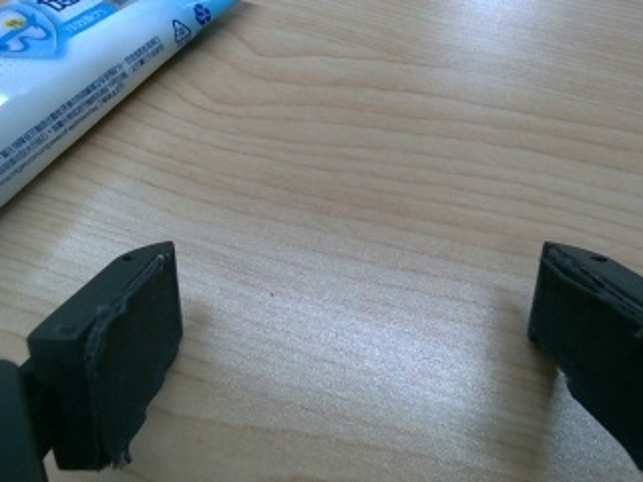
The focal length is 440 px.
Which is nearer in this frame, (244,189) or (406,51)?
(244,189)

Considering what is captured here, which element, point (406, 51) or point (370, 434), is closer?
point (370, 434)

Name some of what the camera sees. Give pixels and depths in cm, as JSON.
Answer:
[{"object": "table", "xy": [453, 121], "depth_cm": 13.4}, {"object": "toothpaste tube", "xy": [3, 111], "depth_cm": 10.5}]

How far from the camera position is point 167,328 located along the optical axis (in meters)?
0.082

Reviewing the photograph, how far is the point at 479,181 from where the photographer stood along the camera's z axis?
0.124m

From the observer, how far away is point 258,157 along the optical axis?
0.419 feet

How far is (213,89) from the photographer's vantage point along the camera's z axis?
0.141 metres

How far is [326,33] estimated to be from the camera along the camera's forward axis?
15.3cm

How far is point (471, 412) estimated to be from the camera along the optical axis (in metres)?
0.095

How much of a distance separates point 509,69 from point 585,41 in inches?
1.28

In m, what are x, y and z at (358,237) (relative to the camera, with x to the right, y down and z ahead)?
(0.010, -0.001, 0.115)

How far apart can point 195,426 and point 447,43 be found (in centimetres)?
14.2

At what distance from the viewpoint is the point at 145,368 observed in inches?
2.88

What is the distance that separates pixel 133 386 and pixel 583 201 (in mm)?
120

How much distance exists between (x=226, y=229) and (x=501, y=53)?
0.365ft

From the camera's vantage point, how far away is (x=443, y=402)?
96 mm

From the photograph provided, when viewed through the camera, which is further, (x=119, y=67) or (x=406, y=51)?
(x=406, y=51)

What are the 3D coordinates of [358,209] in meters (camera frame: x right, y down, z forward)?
(0.010, -0.008, 0.119)
